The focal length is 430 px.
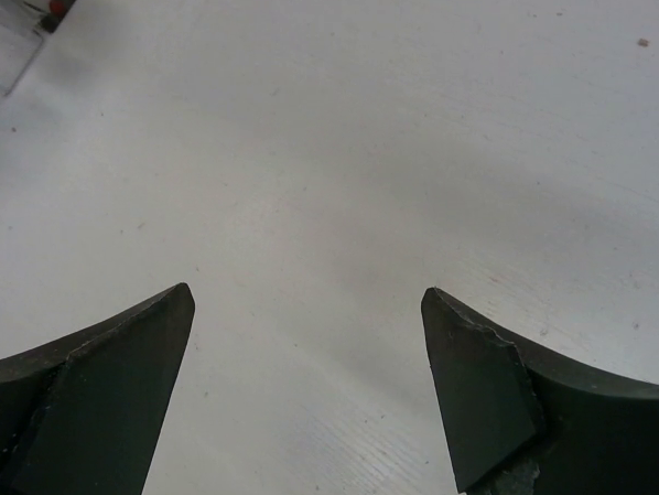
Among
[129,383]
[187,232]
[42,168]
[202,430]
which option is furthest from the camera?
[42,168]

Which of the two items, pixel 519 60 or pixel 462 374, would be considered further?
pixel 519 60

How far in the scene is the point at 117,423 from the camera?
0.10 meters

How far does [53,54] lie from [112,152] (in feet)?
0.51

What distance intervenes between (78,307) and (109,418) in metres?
0.29

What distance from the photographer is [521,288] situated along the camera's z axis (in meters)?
0.26

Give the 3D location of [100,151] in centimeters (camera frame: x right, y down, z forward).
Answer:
(-20.3, -8.5, 37.9)

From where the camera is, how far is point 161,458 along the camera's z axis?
0.948 ft

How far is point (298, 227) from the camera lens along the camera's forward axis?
0.31 metres

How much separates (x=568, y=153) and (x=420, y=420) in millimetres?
188

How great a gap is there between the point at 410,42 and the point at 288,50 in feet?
0.33

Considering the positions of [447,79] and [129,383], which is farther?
[447,79]

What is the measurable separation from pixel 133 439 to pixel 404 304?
0.635 ft

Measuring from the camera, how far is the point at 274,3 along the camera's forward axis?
0.37m

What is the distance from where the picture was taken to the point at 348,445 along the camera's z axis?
260mm

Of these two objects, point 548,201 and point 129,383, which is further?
point 548,201

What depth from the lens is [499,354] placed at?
89mm

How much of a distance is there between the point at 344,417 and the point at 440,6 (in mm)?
302

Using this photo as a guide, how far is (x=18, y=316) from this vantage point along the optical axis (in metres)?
0.35

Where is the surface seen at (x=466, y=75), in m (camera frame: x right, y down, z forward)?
(0.096, -0.121, 0.304)

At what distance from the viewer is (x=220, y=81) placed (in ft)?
1.19

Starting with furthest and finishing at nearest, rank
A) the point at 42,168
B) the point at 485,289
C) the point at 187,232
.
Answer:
the point at 42,168 > the point at 187,232 > the point at 485,289

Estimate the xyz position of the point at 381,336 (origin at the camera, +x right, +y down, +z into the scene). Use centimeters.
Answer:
(3.3, 5.6, 27.2)
